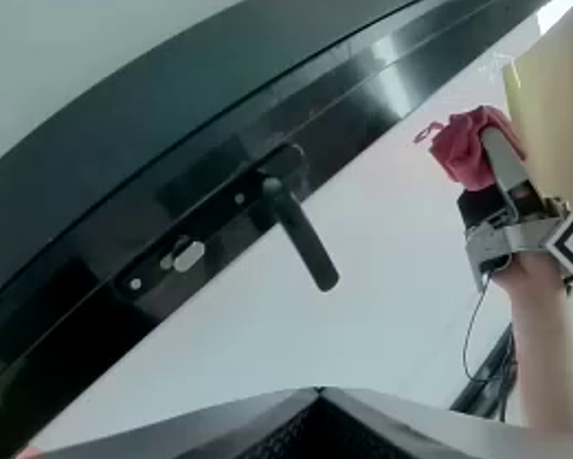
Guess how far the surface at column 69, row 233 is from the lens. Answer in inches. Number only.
8.2
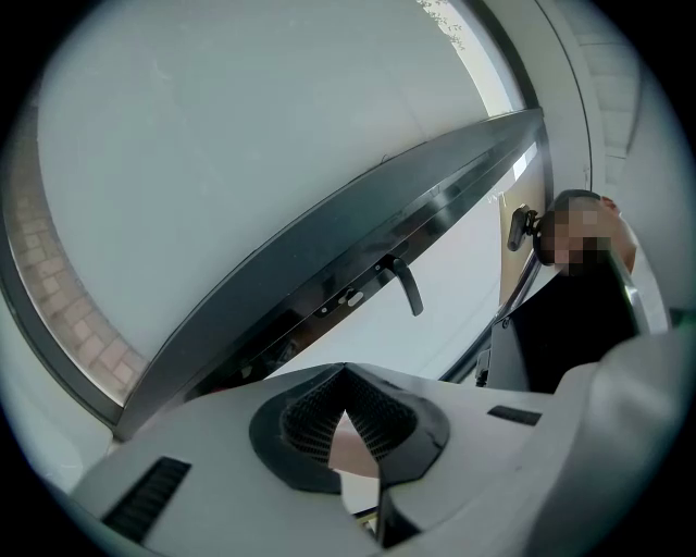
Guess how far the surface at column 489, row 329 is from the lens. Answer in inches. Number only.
23.6
